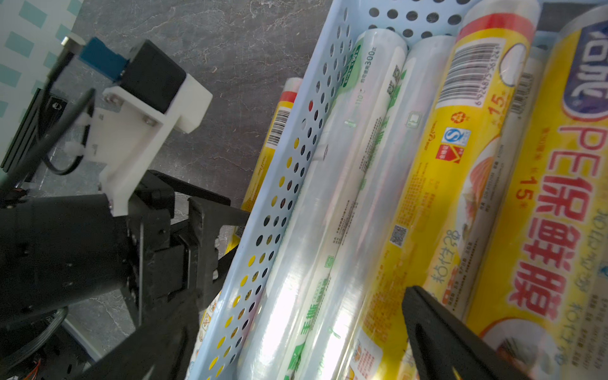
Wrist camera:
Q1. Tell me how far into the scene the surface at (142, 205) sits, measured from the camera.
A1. 12 centimetres

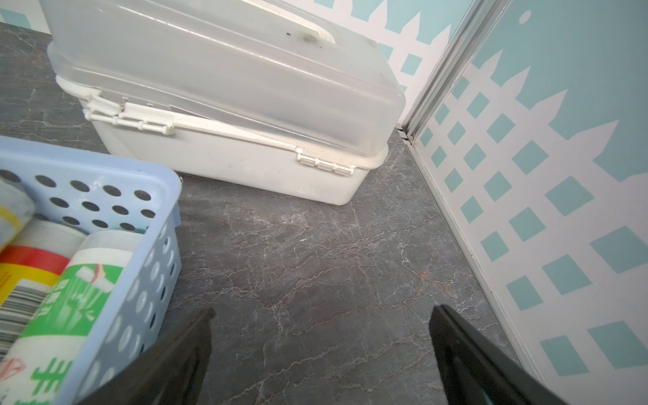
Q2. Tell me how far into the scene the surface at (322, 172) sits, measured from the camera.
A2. 22 centimetres

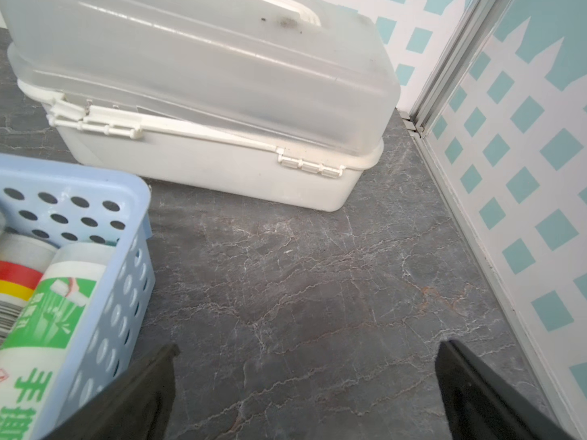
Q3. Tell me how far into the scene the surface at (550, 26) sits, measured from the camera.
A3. 28 centimetres

